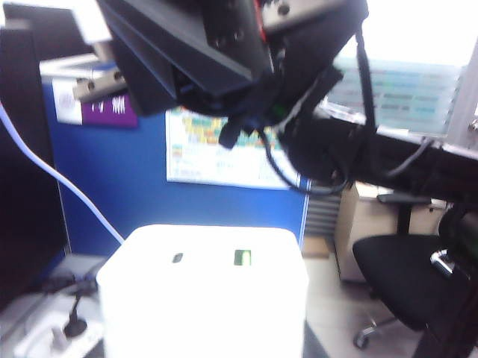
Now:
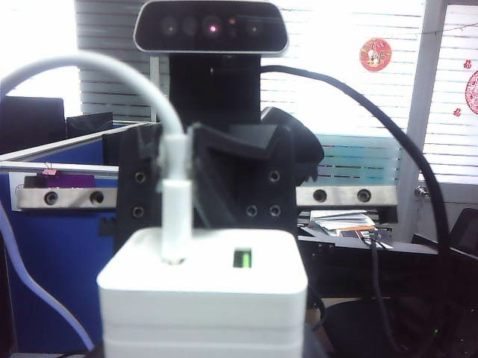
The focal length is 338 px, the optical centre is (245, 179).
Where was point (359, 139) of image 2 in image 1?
[414, 66]
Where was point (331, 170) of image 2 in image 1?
[378, 100]
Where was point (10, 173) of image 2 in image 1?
[52, 82]
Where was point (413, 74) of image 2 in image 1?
out of view
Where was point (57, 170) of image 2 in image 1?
hidden
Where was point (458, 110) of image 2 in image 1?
out of view
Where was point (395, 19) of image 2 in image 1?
out of view
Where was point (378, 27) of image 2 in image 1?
out of view
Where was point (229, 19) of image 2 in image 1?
out of view
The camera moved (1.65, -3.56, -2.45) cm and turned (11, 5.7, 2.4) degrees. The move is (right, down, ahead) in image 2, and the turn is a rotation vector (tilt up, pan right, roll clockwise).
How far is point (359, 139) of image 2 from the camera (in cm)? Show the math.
In image 1: (414, 66)
Lens distortion: small
With the camera's turn undone = (414, 66) rotated by (-11, -5.7, -2.4) degrees = (364, 132)
Disparity in y = 132 - 139 = -7 px, too small to triangulate
Depth ≈ 199.0 cm
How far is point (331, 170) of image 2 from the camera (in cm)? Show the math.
In image 1: (378, 100)
Lens distortion: small
With the camera's turn undone = (378, 100) rotated by (-11, -5.7, -2.4) degrees = (336, 163)
Disparity in y = 163 - 170 = -7 px, too small to triangulate
Depth ≈ 203.4 cm
